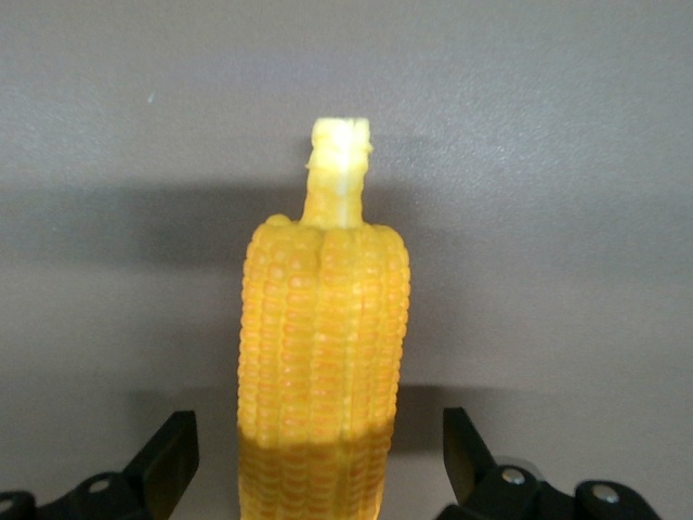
Operator: Could you estimate how far the cob at pixel [323, 348] is from the camera? Measure in millimetres.
Robot: ~111mm
Operator: What's the z-distance of the spot at pixel [506, 109] from the camera? Measure in millimetres.
Robot: ~138mm
Operator: Guess how far the spot at pixel [615, 115] is from the lens. Measure in millimetres.
Robot: ~137mm
Operator: Say the depth of the spot at pixel [314, 131]. Measure in millimetres.
Robot: ~118mm
Operator: Tell which is farther away: the spot at pixel [258, 401] or the spot at pixel [117, 273].
Robot: The spot at pixel [117, 273]
Operator: camera to the spot at pixel [448, 379] distance pls
Measure in millimetres.
Robot: ~156mm
Operator: How far does the camera sit from the spot at pixel [617, 167]? Measure in millimetres.
Robot: ~140mm
Operator: The cob at pixel [323, 348] is how far from the spot at pixel [617, 167]? Measure in millimetres.
Robot: ~115mm
